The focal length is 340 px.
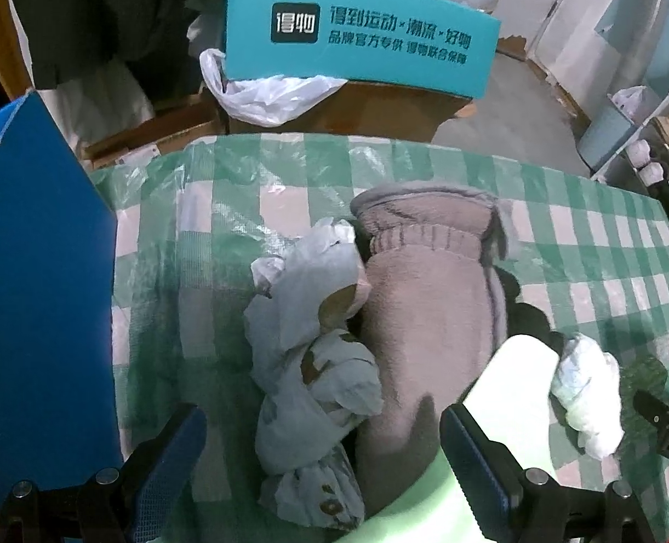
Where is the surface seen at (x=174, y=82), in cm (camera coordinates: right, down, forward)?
(-33.9, -42.7, 59.3)

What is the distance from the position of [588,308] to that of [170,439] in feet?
1.004

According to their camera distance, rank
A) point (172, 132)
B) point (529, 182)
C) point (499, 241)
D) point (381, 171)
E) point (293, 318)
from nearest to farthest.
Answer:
1. point (293, 318)
2. point (499, 241)
3. point (381, 171)
4. point (529, 182)
5. point (172, 132)

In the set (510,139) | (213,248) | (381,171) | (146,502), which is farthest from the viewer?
(510,139)

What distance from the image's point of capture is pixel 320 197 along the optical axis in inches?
8.10

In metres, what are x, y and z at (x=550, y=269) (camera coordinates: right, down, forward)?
(0.174, -0.007, 0.231)

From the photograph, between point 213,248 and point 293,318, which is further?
point 213,248

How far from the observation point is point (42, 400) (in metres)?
0.079

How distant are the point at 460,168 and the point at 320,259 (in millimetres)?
162

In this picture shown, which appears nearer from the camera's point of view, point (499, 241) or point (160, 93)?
point (499, 241)

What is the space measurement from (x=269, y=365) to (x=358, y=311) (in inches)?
1.82

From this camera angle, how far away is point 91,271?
5.57 inches

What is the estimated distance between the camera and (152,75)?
0.549 metres

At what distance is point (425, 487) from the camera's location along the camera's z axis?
11.6 cm

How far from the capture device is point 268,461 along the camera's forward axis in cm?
11.2

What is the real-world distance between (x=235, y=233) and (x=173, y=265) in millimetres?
39

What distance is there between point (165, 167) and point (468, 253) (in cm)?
18.6

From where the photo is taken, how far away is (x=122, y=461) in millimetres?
125

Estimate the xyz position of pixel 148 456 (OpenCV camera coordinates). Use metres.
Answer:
(-0.049, 0.047, 0.068)

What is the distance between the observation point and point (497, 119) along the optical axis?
957 mm

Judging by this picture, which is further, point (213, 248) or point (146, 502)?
point (213, 248)

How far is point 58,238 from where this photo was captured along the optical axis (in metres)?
0.111

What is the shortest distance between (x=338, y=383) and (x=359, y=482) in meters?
0.052
